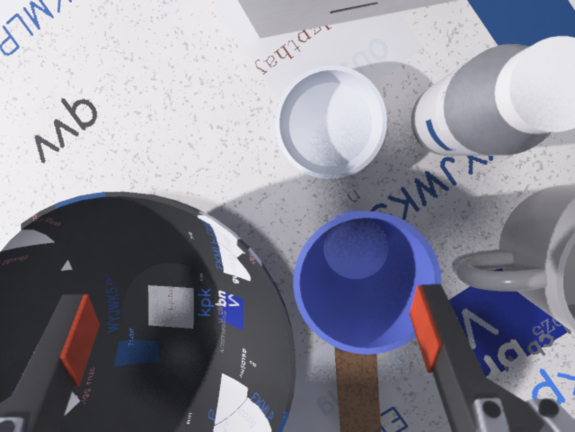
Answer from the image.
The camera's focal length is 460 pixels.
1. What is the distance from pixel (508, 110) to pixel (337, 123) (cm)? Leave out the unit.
14.3
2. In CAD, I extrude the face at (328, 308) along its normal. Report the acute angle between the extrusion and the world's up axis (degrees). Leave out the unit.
83
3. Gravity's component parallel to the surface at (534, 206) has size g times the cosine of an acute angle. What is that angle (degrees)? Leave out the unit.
0
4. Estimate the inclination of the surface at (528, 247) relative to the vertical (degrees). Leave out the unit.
0
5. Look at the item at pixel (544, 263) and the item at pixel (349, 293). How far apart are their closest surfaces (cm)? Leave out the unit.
2.6
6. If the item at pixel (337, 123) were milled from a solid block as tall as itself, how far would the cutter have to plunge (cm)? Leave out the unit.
1.7
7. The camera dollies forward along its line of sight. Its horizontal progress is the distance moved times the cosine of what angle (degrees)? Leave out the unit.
81
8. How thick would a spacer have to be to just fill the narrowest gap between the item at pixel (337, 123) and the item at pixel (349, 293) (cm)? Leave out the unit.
2.1
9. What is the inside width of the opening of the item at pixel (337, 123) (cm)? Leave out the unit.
6.1
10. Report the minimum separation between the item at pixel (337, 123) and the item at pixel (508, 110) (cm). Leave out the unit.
1.7
